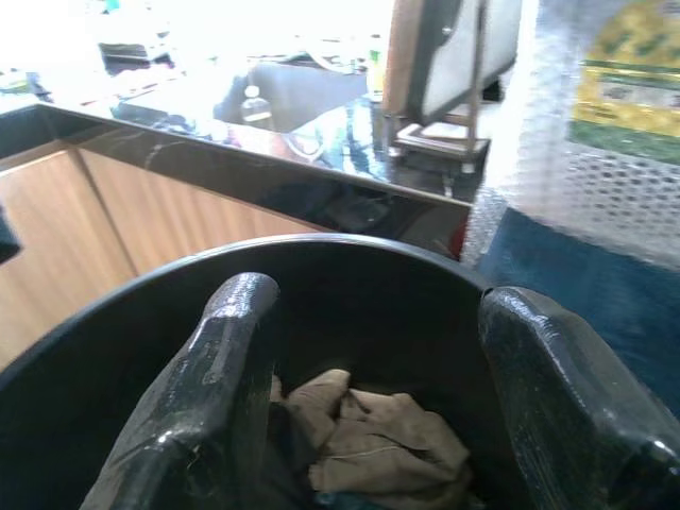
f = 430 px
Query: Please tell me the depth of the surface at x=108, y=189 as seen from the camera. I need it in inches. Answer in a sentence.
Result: In camera coordinates, the surface at x=108, y=189 has a depth of 43.2 inches.
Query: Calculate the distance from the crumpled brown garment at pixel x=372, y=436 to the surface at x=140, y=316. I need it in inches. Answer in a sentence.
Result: The Euclidean distance from the crumpled brown garment at pixel x=372, y=436 to the surface at x=140, y=316 measures 7.6 inches.
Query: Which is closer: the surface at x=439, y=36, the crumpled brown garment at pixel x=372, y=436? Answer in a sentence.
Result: Between the crumpled brown garment at pixel x=372, y=436 and the surface at x=439, y=36, the nearer to the camera turns out to be the crumpled brown garment at pixel x=372, y=436.
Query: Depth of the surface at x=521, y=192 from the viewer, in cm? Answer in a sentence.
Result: The estimated depth of the surface at x=521, y=192 from the camera is 31.7 centimetres.
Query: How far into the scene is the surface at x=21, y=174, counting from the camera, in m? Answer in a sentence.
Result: The surface at x=21, y=174 lies at roughly 1.071 metres from the camera.
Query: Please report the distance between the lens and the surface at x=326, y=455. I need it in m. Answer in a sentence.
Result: The camera is separated from the surface at x=326, y=455 by 0.328 metres.
